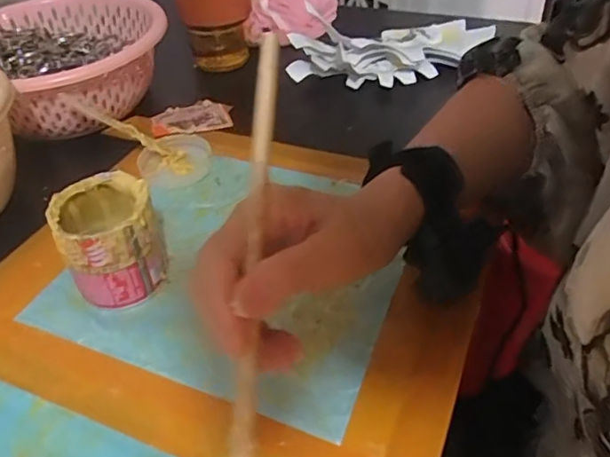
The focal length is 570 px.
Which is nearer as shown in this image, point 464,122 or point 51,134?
point 464,122

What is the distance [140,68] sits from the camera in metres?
0.563

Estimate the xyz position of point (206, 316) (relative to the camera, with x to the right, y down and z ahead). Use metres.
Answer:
(-0.044, 0.039, 0.253)

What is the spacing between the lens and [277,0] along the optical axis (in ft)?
2.230

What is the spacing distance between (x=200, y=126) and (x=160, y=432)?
319mm

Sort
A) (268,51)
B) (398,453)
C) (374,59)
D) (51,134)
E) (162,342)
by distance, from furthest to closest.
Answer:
(374,59)
(51,134)
(162,342)
(398,453)
(268,51)

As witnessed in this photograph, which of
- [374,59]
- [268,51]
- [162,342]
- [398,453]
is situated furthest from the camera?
[374,59]

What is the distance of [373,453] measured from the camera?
309mm

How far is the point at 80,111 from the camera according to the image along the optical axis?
519mm

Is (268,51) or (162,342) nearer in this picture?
(268,51)

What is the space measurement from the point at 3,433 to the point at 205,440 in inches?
4.65

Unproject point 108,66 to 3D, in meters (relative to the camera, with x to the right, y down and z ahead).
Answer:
(-0.176, -0.145, 0.494)

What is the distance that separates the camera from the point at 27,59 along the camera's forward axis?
587mm

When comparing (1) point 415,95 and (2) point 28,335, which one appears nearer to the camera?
(2) point 28,335

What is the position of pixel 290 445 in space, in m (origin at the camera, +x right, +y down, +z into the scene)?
(-0.008, 0.119, 0.313)

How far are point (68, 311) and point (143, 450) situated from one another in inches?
5.10

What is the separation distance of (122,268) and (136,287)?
0.022 meters

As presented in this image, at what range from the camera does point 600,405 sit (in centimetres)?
26.3

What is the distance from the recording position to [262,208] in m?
0.264

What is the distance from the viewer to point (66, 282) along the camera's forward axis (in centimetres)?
41.1

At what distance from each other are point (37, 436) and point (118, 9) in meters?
0.485

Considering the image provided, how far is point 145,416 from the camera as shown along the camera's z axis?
0.328 meters

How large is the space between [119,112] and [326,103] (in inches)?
8.36
